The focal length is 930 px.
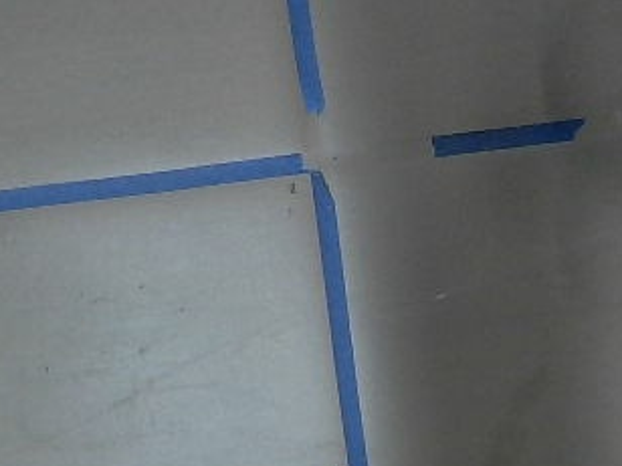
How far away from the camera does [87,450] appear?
48.7 cm

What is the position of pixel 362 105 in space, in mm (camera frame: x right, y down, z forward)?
(25, -61, 455)

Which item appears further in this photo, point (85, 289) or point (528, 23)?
point (85, 289)

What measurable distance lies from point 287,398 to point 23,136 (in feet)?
0.600

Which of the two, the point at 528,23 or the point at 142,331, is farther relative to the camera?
the point at 142,331

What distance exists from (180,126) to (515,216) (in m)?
0.170

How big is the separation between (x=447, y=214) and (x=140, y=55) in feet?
0.546

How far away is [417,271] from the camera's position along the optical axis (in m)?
0.464

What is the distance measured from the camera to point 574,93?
17.66 inches

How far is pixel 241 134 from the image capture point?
1.511 ft

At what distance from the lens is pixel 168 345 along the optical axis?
18.77 inches

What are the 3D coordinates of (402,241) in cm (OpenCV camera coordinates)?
(4.6, 0.4, 46.3)

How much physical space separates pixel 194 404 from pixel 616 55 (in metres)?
0.272

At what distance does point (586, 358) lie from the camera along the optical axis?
46.5 cm

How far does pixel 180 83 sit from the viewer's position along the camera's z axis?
0.459m

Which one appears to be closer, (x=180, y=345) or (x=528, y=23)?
(x=528, y=23)

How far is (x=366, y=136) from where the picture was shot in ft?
1.499

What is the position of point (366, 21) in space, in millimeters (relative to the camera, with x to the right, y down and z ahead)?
(27, -101, 450)

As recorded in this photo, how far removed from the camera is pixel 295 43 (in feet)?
1.487

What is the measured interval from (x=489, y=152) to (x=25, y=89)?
0.741 ft

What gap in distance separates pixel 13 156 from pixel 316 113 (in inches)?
5.86
